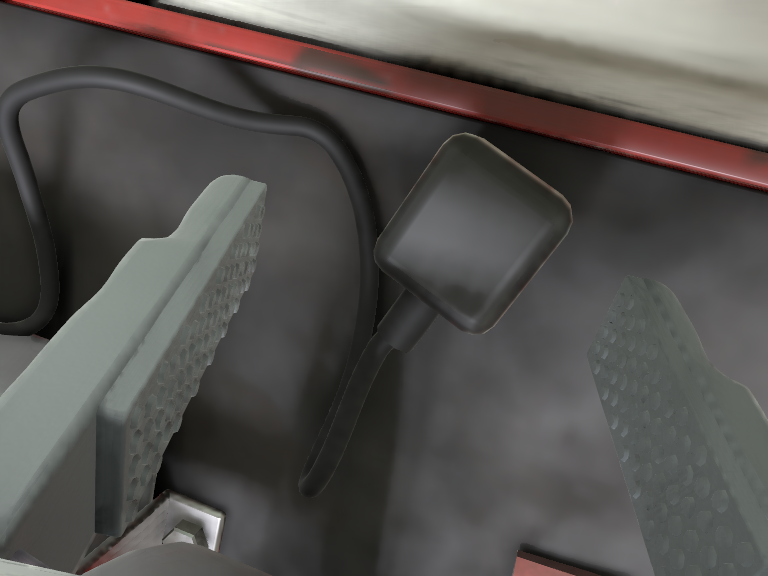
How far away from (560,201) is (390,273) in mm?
43

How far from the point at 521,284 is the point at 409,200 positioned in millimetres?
33

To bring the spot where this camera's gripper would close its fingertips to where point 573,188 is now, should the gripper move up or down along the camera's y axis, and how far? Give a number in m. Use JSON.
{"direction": "up", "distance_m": 0.022}

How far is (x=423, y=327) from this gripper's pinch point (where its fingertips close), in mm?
27

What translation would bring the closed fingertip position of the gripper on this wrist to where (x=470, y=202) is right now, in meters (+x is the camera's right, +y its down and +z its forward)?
(0.009, -0.014, 0.007)

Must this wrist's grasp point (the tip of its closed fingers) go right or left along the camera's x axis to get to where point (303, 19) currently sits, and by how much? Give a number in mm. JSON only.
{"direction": "left", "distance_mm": 28}

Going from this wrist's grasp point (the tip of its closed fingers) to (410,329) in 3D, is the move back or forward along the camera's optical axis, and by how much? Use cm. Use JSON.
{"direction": "forward", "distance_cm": 2.1}

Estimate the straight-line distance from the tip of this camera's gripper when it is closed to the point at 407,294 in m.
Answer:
0.023

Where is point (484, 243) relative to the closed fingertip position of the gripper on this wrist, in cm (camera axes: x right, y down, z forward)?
(1.2, -0.5, 0.7)

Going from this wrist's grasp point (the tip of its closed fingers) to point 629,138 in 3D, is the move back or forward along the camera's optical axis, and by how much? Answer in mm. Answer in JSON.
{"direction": "forward", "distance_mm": 25}

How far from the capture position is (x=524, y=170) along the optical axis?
6.04 inches

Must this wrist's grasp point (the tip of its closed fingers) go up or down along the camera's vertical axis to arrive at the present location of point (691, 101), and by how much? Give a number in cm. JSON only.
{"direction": "up", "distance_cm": 2.5}

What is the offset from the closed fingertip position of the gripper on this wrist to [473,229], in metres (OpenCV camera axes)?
(0.009, -0.008, 0.007)

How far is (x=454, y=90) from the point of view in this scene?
0.180m

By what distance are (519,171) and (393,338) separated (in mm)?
51

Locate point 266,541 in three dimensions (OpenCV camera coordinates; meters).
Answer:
(-0.042, 0.092, 0.240)

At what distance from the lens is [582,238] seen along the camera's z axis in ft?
0.618

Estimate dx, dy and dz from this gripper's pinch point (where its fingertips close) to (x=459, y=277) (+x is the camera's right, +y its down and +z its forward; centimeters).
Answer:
(0.6, 0.3, 1.0)

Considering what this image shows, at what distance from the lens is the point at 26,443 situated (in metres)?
0.067

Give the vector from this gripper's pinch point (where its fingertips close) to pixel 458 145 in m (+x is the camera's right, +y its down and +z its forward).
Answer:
(0.006, -0.027, 0.006)
